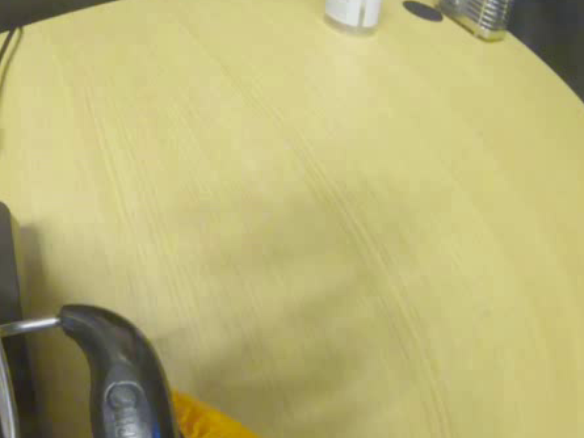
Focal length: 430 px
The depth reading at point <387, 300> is 0.270 meters.
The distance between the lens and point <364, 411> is 0.229 meters.
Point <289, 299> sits 0.259 meters from the camera.
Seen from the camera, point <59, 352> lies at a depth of 0.193 meters.
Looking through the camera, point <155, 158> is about 0.302 meters away.
